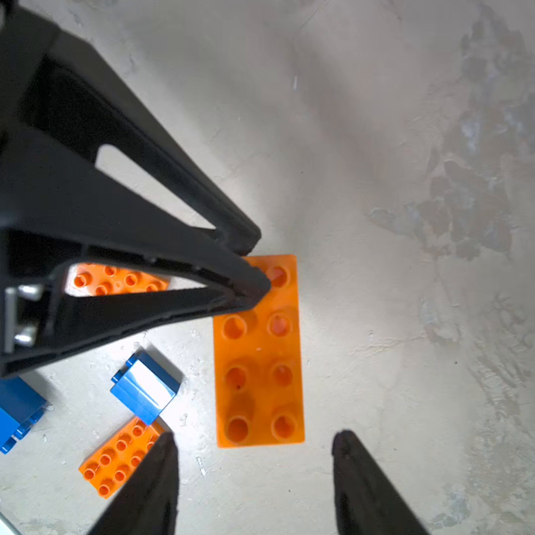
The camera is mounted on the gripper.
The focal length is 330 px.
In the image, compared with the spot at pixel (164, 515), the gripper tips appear higher.
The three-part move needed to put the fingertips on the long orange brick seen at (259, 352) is 0.0 centimetres to the right, 0.0 centimetres up and 4.2 centimetres forward.
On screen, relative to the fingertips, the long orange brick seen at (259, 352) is higher.
